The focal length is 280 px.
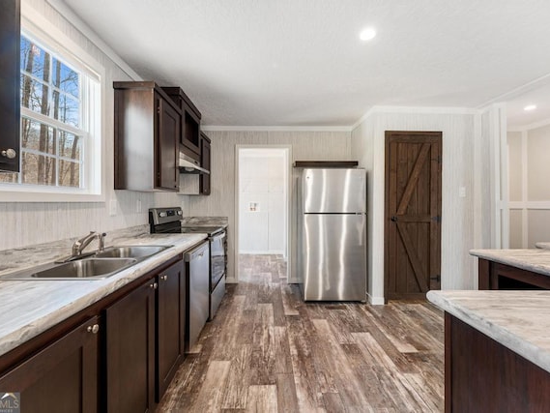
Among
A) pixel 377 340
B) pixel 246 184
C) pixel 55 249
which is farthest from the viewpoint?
pixel 246 184

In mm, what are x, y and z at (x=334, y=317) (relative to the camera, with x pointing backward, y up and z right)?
(-3050, -1222, 655)

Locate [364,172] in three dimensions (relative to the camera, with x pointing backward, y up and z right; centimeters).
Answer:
(-349, 42, 112)

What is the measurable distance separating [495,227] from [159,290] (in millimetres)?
3821

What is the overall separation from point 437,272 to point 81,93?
4.10 meters

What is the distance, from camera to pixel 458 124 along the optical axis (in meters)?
3.56

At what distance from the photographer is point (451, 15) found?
1788 mm

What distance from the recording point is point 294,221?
4.29m

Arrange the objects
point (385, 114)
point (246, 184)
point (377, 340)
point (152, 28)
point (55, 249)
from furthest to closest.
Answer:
point (246, 184), point (385, 114), point (377, 340), point (152, 28), point (55, 249)

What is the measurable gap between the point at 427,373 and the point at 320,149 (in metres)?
3.14

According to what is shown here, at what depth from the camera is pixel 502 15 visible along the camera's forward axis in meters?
1.80

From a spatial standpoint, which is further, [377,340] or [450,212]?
[450,212]

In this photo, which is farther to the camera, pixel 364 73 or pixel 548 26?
pixel 364 73

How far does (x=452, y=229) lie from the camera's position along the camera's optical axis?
3.53 meters

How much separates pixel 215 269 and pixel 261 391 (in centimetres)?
139

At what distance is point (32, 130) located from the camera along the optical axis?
1528 millimetres

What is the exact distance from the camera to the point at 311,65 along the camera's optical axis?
94.7 inches

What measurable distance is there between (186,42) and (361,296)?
3.28 m

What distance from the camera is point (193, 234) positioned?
2.72 meters

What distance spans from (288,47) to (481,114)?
2.87 m

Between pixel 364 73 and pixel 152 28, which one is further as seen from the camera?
pixel 364 73

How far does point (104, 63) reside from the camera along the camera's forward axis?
2.06 metres

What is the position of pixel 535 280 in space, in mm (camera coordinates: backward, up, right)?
(-1427, -376, 1313)
